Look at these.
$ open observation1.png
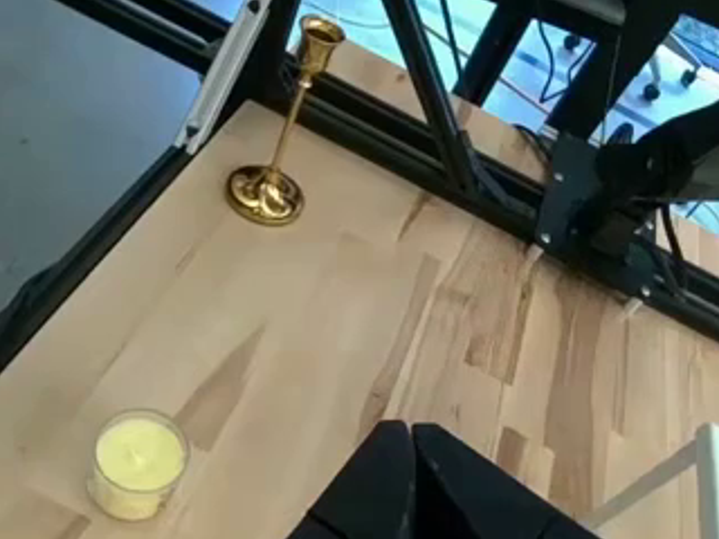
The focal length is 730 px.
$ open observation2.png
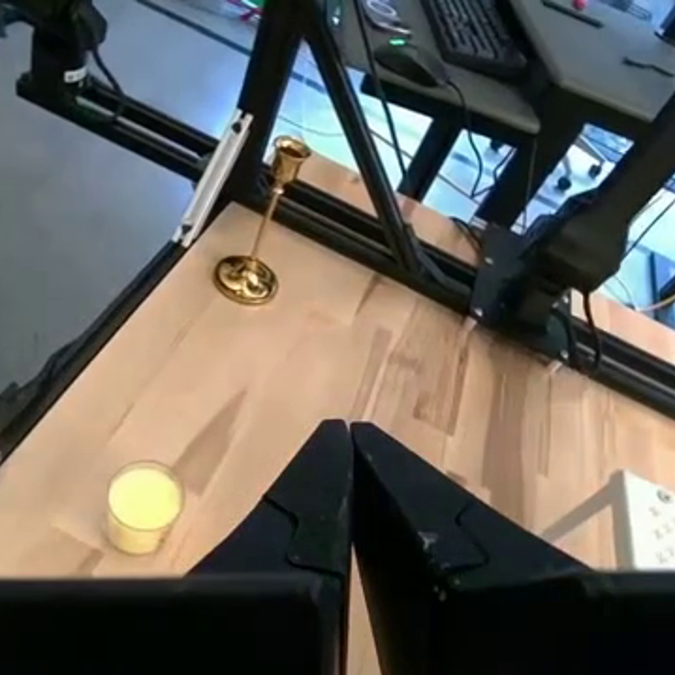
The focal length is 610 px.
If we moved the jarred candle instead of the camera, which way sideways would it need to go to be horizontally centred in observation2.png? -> Right
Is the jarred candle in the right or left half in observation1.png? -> Left
